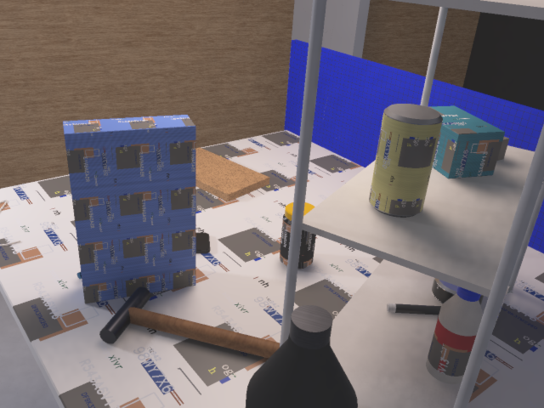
Input: Is the marker at pixel (x=413, y=308) farther from the camera than the box at pixel (x=466, y=144), or is it the other way around?
A: the box
B: the marker
Output: B
Input: distance camera the can at pixel (x=405, y=159)
A: 1.258 metres
B: 0.591 metres
C: 5.702 metres
D: 2.678 metres
Output: B
Input: Camera-wise, the surface at (x=467, y=314) or the surface at (x=206, y=246), which is closer?
A: the surface at (x=467, y=314)
B: the surface at (x=206, y=246)
Output: A
Input: Is the camera closer to the surface at (x=298, y=58) than to the surface at (x=398, y=277)?
A: Yes
B: No
Output: B
Input: How far does the surface at (x=286, y=332) lie from the point of view of this shot?
A: 0.359 metres
B: 0.672 metres
C: 0.191 metres
D: 0.102 metres
Output: B
